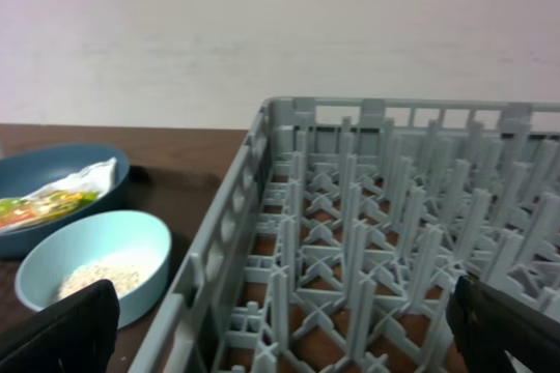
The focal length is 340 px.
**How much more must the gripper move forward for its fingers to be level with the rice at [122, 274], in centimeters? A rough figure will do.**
Close to 18 centimeters.

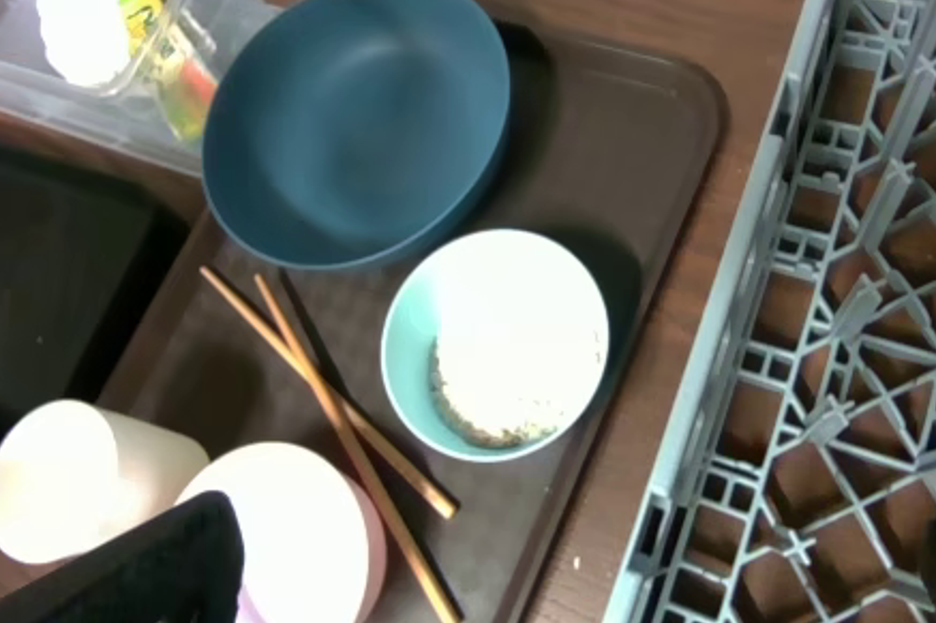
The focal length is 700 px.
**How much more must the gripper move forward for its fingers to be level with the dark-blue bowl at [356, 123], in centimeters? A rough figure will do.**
Close to 40 centimeters.

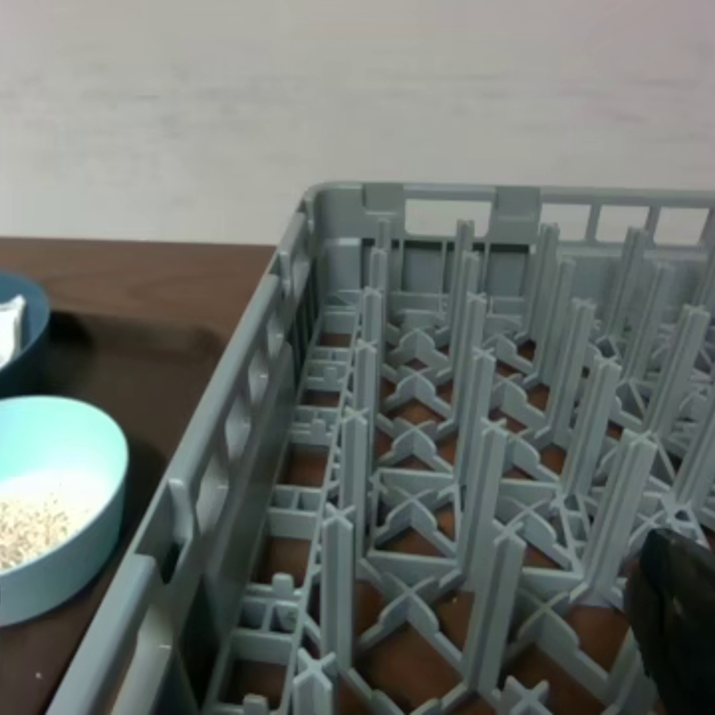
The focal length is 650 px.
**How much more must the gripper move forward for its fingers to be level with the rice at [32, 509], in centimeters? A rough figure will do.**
Close to 19 centimeters.

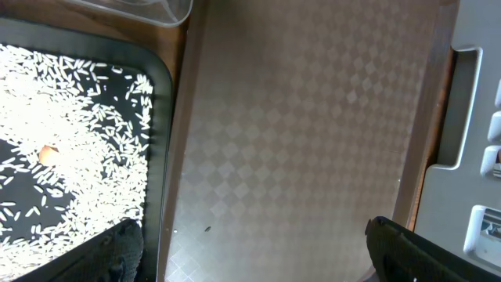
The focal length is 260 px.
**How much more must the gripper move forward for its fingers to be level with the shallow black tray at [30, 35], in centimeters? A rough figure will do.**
Close to 8 centimeters.

